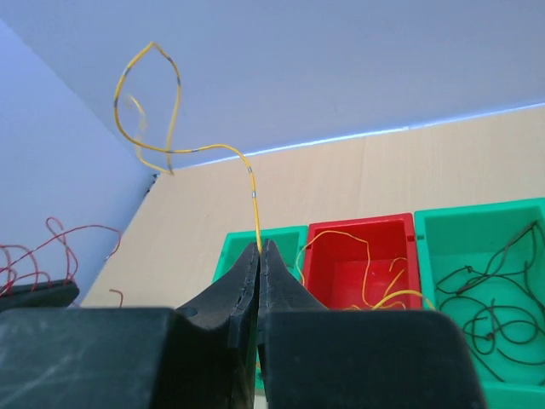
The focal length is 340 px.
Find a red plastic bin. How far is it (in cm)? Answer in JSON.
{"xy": [335, 259], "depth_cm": 43.9}
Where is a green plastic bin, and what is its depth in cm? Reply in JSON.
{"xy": [456, 238], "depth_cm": 36.5}
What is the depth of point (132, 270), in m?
0.63
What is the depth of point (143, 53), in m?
0.58
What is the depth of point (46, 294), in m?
0.29
